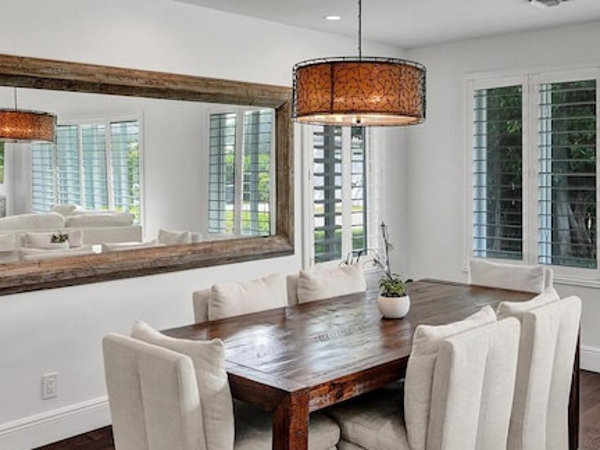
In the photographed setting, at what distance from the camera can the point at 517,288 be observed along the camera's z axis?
151 inches

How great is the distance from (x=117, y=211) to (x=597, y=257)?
3.35 meters

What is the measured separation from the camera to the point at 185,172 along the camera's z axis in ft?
14.5

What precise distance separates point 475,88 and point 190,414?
4.01 metres

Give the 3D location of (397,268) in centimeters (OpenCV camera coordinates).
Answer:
(88, 39, 577)

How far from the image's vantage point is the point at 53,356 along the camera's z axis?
3.69 metres

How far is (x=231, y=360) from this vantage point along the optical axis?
2469 millimetres

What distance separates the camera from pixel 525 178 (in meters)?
4.94

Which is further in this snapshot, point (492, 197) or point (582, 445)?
point (492, 197)

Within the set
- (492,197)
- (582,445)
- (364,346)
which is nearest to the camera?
(364,346)

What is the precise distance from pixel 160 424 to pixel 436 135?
400 cm

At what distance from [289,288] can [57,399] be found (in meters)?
1.40

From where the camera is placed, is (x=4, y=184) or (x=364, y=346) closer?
(x=364, y=346)

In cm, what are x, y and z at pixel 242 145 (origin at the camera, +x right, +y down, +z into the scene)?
(-41, -57, 462)

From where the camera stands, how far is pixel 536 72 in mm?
4828

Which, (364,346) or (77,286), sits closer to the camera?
(364,346)

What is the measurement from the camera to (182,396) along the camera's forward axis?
2.07m

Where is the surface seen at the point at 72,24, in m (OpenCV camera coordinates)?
(-1.25, -1.11, 3.64)

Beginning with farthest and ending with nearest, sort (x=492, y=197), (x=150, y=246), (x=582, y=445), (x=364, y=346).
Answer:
1. (x=492, y=197)
2. (x=150, y=246)
3. (x=582, y=445)
4. (x=364, y=346)

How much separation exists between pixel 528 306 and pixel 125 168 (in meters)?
2.59

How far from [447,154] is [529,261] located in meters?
1.15

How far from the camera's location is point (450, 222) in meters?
5.48

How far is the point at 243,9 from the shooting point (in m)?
4.27
